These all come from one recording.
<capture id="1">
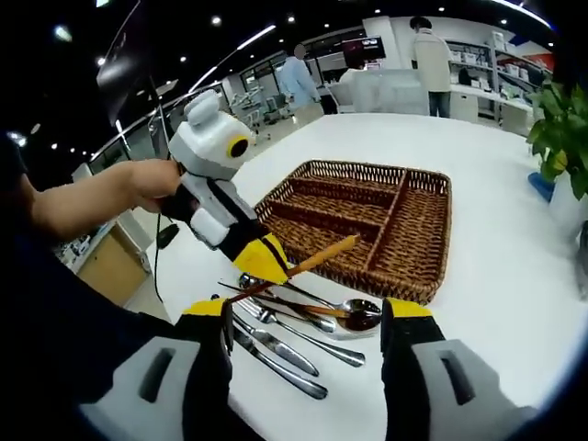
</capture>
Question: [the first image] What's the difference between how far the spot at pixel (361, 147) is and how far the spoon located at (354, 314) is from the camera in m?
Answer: 0.388

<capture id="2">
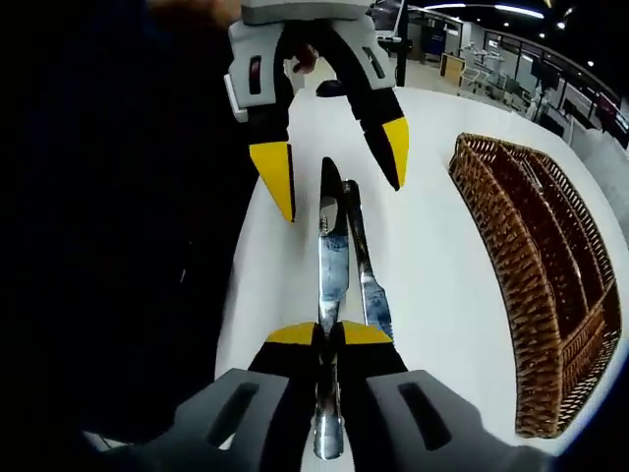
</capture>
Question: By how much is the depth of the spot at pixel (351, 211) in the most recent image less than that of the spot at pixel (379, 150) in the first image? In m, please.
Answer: 0.348

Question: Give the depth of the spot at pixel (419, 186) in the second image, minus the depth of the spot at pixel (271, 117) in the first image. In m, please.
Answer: -4.496

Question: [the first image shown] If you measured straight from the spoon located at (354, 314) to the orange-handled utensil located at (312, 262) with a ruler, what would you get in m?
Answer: 0.102

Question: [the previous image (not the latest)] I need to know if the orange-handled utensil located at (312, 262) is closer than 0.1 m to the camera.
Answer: no

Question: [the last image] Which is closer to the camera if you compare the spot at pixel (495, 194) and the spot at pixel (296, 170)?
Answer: spot at pixel (495, 194)

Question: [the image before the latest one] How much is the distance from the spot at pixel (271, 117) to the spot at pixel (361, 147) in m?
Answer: 4.888

